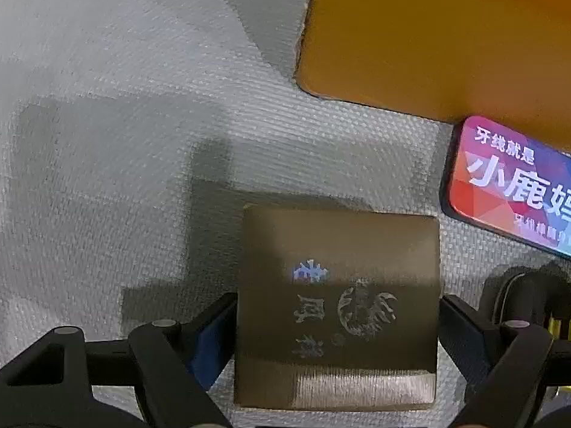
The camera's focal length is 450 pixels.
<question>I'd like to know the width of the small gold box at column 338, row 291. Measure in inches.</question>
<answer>2.3 inches</answer>
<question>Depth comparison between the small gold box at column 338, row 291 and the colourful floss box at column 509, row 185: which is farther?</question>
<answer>The colourful floss box</answer>
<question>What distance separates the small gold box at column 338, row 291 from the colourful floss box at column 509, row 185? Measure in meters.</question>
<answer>0.094 meters</answer>
